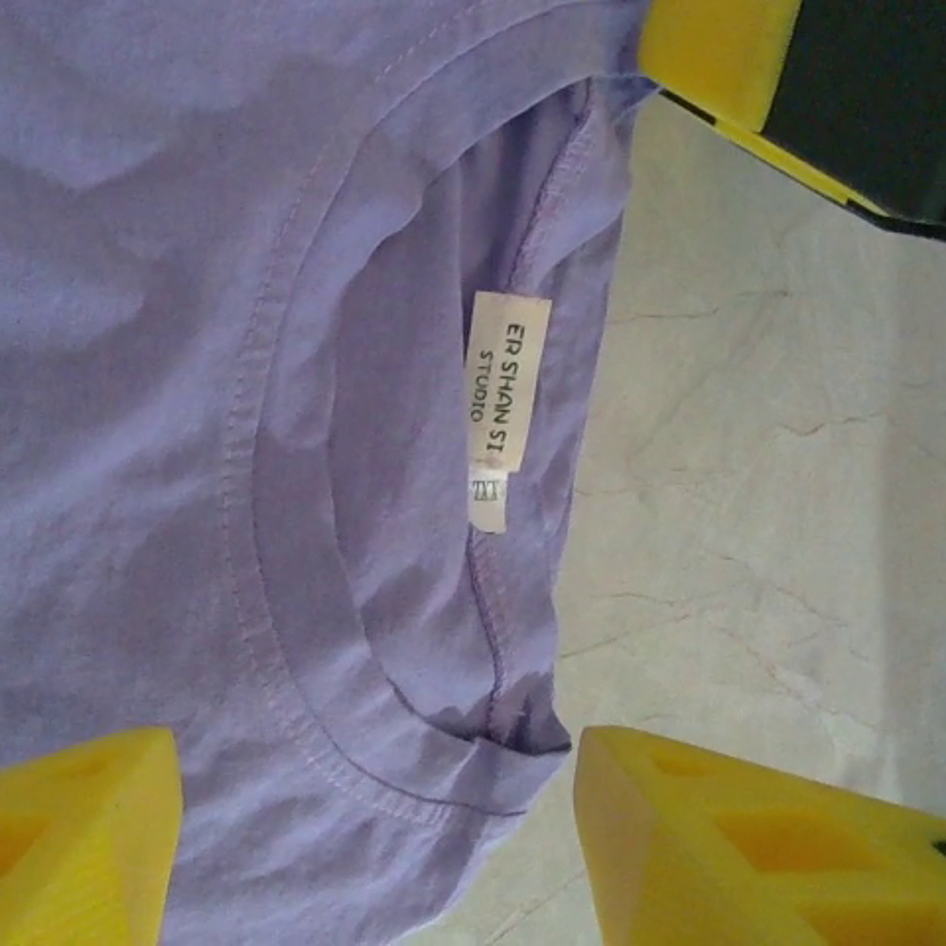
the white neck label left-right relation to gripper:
right
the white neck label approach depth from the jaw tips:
10.8 cm
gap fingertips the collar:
8.8 cm
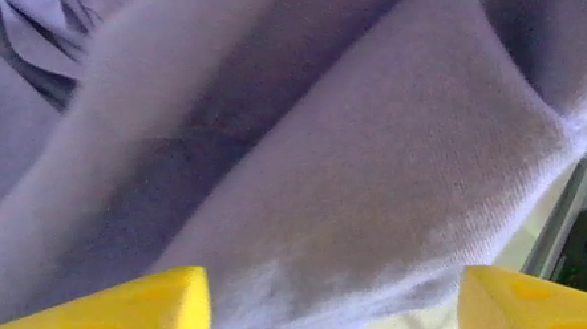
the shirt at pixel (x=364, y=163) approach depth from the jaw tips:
2.2 cm
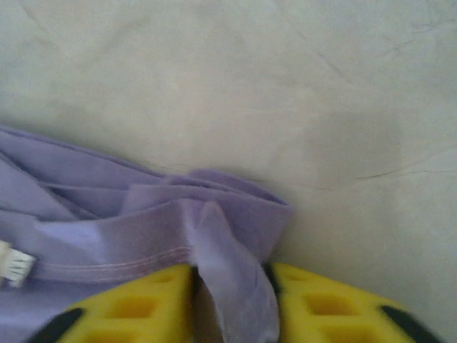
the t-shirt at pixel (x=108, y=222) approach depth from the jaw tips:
1.8 cm
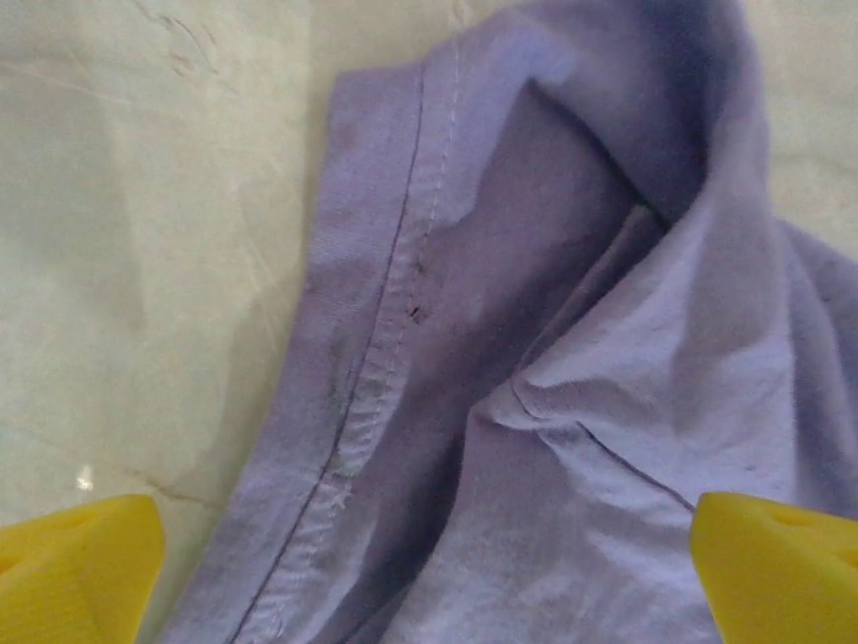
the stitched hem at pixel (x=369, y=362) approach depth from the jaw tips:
2.3 cm
